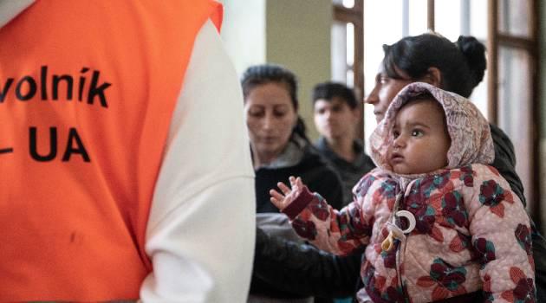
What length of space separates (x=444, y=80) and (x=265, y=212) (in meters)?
0.73

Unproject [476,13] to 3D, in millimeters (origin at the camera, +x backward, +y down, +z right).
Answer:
(-7152, -1693, 2488)

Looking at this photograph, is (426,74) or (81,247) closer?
(81,247)

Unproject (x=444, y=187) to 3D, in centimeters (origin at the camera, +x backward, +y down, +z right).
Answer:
(-132, 8, 39)

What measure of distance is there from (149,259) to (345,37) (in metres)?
4.98

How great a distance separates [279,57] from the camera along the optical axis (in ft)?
14.6

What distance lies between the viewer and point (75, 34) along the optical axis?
2.70 ft

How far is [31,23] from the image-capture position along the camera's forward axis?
83cm

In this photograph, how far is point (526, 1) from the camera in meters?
7.65

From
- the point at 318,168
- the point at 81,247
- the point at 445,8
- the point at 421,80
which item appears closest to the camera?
the point at 81,247

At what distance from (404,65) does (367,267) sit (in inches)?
22.3

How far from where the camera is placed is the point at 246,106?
7.43ft

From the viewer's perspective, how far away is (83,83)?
805 mm

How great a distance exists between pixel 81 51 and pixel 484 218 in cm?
90

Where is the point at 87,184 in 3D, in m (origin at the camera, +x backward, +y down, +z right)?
(-0.78, 0.04, -0.25)

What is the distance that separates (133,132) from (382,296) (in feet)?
2.54

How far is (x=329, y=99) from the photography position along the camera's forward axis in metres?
3.99

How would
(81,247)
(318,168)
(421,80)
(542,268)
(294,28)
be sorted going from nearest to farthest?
(81,247), (542,268), (421,80), (318,168), (294,28)

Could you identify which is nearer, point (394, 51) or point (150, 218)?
point (150, 218)

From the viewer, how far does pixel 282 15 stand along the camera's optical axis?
14.7 ft

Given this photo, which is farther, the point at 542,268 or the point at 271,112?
the point at 271,112

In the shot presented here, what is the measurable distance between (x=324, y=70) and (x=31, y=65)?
13.3 feet

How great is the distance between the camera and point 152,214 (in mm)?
789
